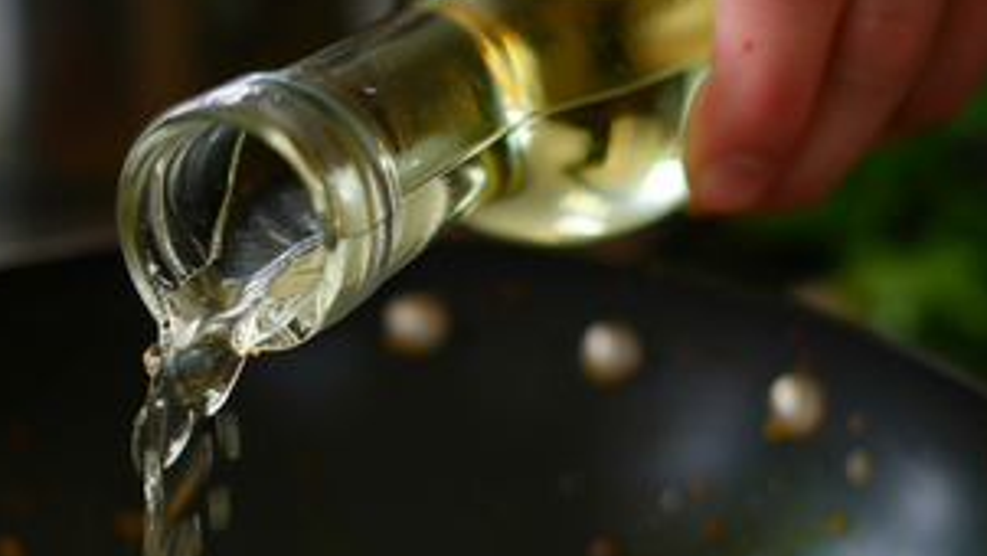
- the bottle neck depth estimate: 14.3 inches.
- the bottle neck breadth: 1.2 inches.
